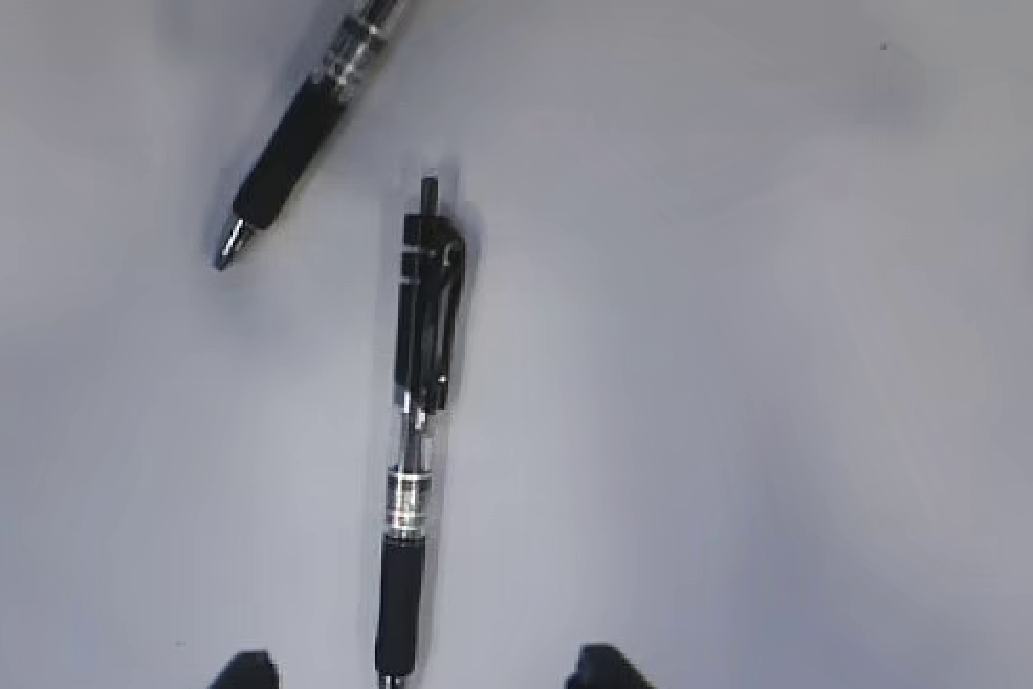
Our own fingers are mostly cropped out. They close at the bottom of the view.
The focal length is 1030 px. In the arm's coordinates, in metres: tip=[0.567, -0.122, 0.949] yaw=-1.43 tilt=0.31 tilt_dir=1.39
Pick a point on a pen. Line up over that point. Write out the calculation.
Pen: at (432, 241)
Spot straight below the gripper: (580, 378)
Error right in the image ≈ -0.037 m
Error up in the image ≈ 0.032 m
Image right, in the arm's axes = (cos(yaw), sin(yaw)) = (cos(-1.43), sin(-1.43)) = (0.140, -0.990)
Image up, in the arm's axes = (-sin(yaw), cos(yaw)) = (0.990, 0.140)
Move = error right × image right + error up × image up = -0.037 × (0.140, -0.990) + 0.032 × (0.990, 0.140) = (0.026, 0.041) m
Goal = tip + move = (0.567, -0.122) + (0.026, 0.041) = (0.593, -0.081) m
Length of the move = √(0.026² + 0.041²) = 0.049 m
Lined up before the move (within 0.02 m)? 0.049 ≥ 0.02, so no
